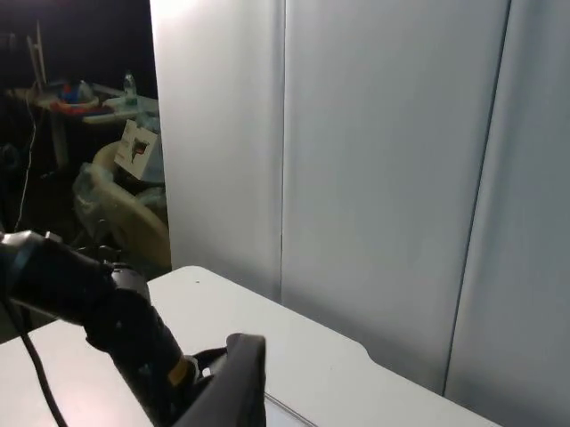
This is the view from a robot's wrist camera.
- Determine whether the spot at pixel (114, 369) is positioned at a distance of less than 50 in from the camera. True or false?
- True.
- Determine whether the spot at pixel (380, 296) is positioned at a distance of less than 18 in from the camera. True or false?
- False.
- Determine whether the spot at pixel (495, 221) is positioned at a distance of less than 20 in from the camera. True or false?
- False.
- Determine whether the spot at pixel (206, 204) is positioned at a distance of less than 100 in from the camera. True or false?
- True.
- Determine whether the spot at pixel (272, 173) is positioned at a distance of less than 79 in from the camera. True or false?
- True.
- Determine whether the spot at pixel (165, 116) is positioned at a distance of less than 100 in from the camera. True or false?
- True.
